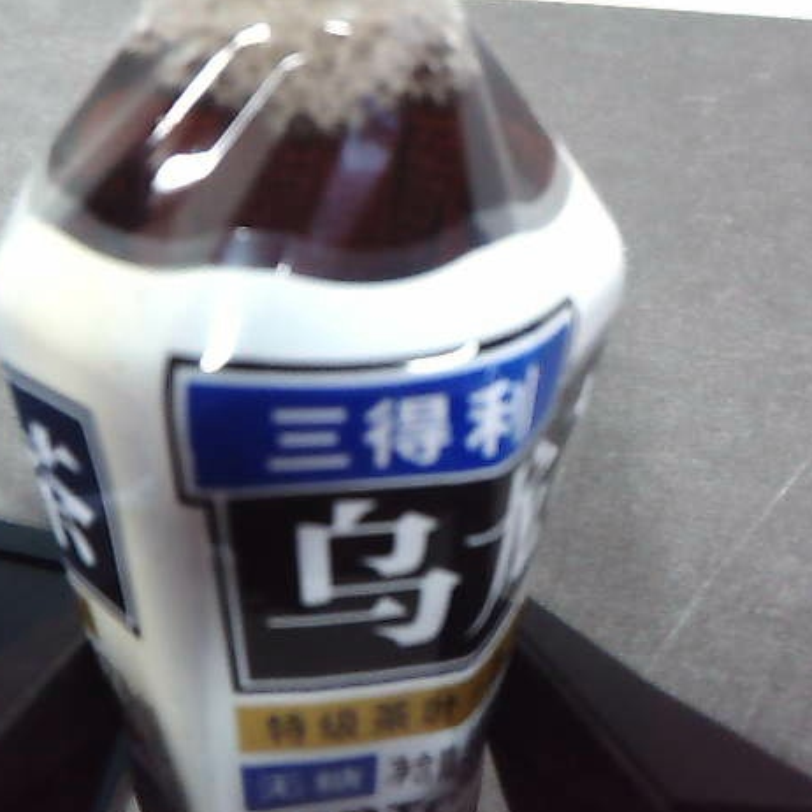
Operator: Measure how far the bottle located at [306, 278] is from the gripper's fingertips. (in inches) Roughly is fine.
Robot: 3
